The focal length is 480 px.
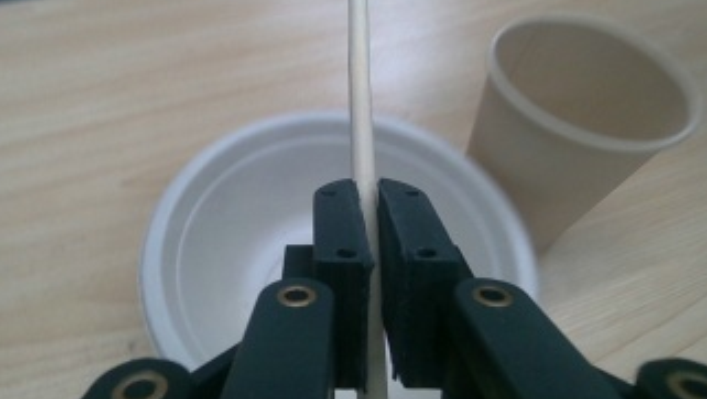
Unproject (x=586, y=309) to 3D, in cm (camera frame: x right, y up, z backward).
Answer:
(10.1, -4.8, -21.5)

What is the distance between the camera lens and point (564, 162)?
16.7 cm

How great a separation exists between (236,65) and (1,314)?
0.592ft

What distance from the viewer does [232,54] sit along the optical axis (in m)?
0.292

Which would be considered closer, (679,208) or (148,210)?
(148,210)

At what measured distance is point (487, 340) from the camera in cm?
6.4

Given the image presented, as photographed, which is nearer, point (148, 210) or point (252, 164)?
point (252, 164)

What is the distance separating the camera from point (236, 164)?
18.8 centimetres

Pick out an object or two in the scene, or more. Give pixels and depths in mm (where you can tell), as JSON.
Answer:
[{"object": "thin wooden stick", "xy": [357, 73]}, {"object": "paper cup", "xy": [580, 109], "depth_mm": 221}, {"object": "white bowl", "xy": [227, 228], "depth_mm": 188}]

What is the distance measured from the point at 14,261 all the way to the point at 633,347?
0.263 metres

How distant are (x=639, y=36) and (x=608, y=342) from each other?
25.3cm

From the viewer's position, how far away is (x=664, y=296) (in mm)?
224

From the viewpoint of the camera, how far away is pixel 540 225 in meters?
0.206

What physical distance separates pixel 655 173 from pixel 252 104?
0.739ft

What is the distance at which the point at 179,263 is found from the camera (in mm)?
160

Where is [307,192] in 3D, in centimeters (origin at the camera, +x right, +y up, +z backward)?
(-2.1, 0.3, -21.0)

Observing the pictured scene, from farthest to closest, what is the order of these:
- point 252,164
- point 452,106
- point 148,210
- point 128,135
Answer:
point 452,106 > point 128,135 > point 148,210 > point 252,164

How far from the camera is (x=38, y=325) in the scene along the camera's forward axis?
0.587 feet
